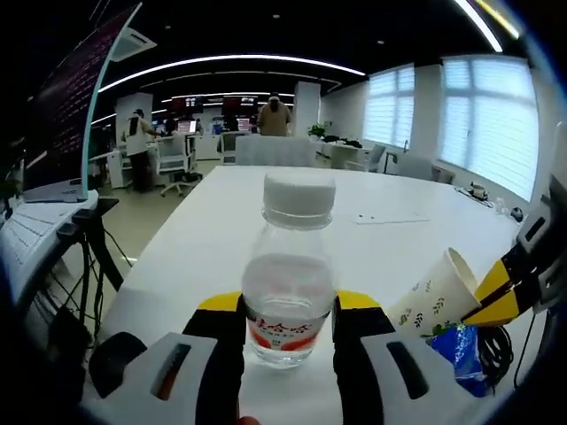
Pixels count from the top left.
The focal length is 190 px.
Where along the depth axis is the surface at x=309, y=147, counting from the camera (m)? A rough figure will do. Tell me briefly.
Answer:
Depth: 1.1m.
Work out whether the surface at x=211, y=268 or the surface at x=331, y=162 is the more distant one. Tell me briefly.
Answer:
It would be the surface at x=331, y=162.
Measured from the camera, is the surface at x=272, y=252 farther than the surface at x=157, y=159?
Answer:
no
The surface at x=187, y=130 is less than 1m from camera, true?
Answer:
no
